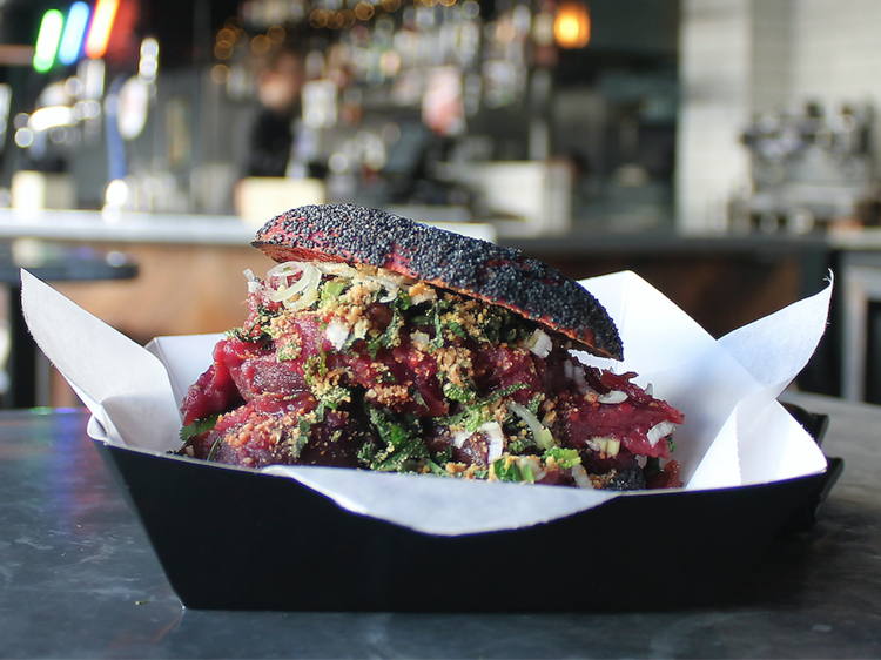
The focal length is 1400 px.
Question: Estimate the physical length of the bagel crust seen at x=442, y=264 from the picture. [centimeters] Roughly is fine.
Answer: 9cm

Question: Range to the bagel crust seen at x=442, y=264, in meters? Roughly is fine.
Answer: 0.36m

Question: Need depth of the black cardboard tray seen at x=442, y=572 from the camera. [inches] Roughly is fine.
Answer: 12in

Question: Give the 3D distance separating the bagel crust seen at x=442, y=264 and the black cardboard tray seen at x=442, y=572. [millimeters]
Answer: 85mm

